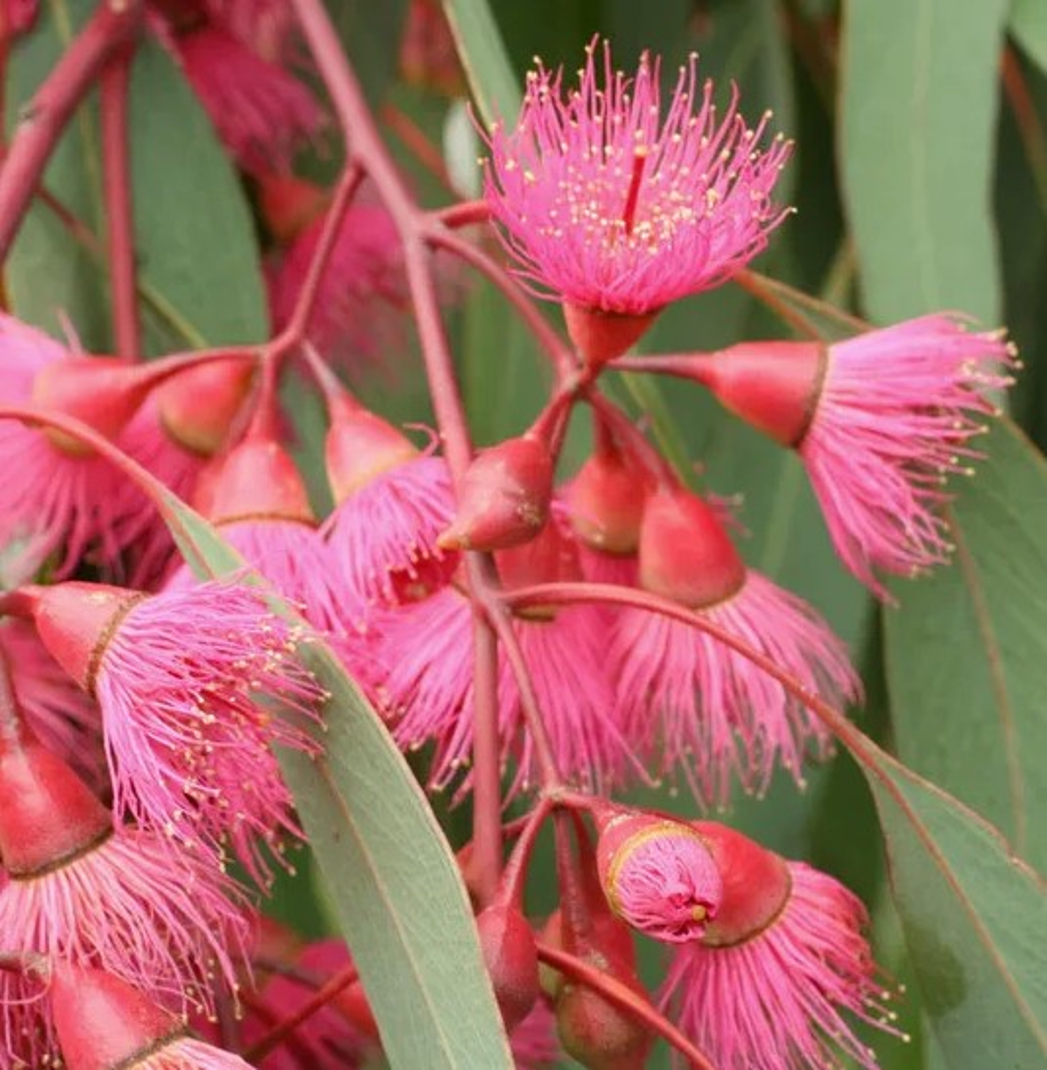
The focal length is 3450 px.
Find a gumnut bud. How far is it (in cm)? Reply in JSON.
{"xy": [767, 383], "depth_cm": 31.3}
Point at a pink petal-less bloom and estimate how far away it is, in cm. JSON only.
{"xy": [631, 187], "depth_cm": 28.9}
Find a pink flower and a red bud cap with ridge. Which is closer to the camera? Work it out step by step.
Pink flower: pixel (716, 676), depth ~ 31.0 cm
Red bud cap with ridge: pixel (659, 874), depth ~ 26.9 cm
Compare the depths: 26.9 < 31.0
Closer to the camera: red bud cap with ridge
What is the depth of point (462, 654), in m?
0.299
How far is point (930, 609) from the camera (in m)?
0.333
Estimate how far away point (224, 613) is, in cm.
27.7
